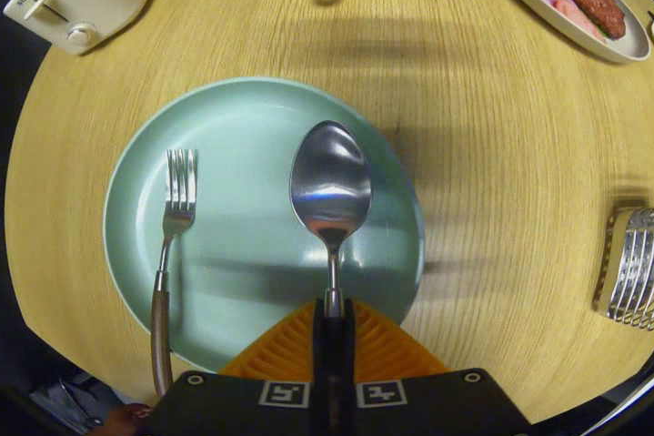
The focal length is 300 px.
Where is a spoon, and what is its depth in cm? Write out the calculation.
Position in the image: (331, 184)
Edges: (298, 219), (365, 219)
Size in the image = 365 - 298 = 67 px
Actual size ≈ 3.2 cm
Depth = focal length * actual size / size in the image = 300 * 3.2 / 67 = 14.3 cm
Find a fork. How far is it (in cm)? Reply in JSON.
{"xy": [180, 210], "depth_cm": 18.8}
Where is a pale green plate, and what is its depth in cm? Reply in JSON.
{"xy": [241, 116], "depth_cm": 18.9}
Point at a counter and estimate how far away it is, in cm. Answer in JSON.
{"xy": [500, 171], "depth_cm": 18.1}
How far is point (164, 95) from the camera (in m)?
0.221
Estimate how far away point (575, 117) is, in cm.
17.8
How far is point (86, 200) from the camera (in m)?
0.214
